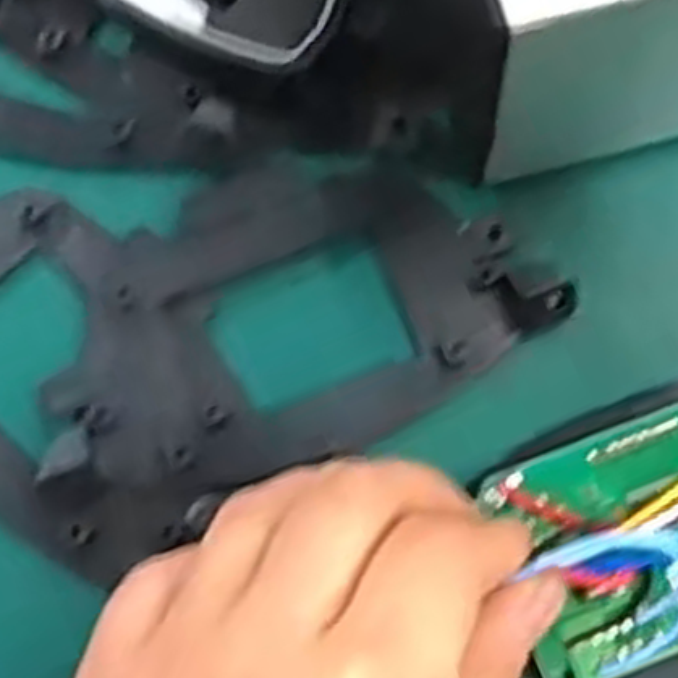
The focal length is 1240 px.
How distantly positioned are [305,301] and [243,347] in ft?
0.06

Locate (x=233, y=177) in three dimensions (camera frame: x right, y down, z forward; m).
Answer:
(-0.026, -0.040, 0.307)

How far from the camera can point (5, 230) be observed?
1.007ft

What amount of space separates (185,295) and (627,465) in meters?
0.11

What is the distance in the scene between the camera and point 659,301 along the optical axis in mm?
298

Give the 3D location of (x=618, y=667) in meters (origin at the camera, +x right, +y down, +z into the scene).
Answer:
(0.060, 0.070, 0.266)

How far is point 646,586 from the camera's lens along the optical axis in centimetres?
27.1

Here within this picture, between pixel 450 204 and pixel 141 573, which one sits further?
pixel 450 204

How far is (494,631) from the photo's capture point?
0.25 meters

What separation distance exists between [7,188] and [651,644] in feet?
0.61

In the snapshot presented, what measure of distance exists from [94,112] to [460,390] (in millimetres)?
117

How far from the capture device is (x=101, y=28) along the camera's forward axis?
32.4 cm

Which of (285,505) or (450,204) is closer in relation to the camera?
(285,505)

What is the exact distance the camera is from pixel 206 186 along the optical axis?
307 millimetres

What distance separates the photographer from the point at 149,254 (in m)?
0.30

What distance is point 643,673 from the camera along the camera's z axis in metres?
0.27

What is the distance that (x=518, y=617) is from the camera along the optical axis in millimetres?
254

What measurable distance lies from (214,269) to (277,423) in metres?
0.04

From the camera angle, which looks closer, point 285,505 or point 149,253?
point 285,505

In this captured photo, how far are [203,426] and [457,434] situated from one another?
6.0cm

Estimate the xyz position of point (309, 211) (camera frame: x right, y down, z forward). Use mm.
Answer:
(-7, -31, 304)
